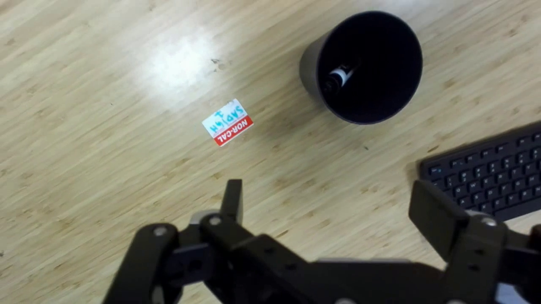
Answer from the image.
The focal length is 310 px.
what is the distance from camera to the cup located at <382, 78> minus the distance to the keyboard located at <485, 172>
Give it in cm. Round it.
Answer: About -12 centimetres.
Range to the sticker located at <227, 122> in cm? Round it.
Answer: About 37 centimetres.
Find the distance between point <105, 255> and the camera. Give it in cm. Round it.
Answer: About 40 centimetres.
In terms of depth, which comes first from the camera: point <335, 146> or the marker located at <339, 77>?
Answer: The marker located at <339, 77>.
